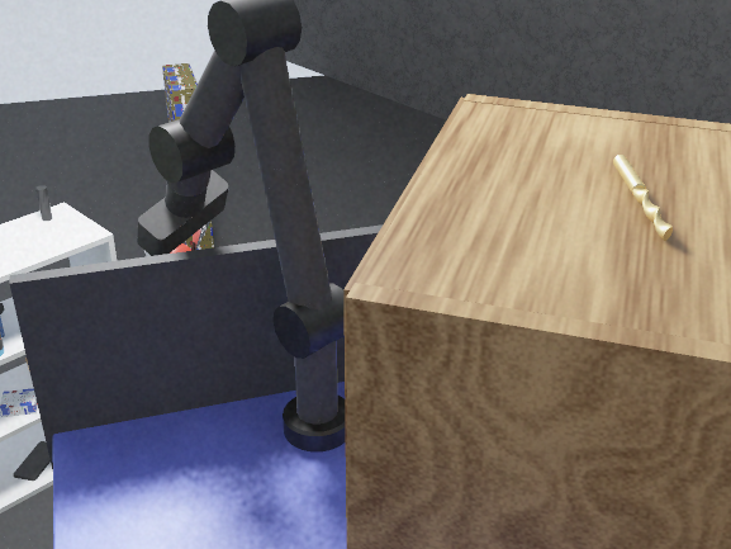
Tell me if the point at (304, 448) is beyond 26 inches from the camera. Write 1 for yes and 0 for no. 1
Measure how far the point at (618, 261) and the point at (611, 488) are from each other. Approximately 4.6 inches.
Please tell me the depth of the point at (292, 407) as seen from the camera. It's 49.5 inches away.
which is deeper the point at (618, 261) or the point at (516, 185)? The point at (516, 185) is the farther one.
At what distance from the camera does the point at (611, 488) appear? Maybe 18.4 inches.
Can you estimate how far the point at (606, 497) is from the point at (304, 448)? ~31.2 inches
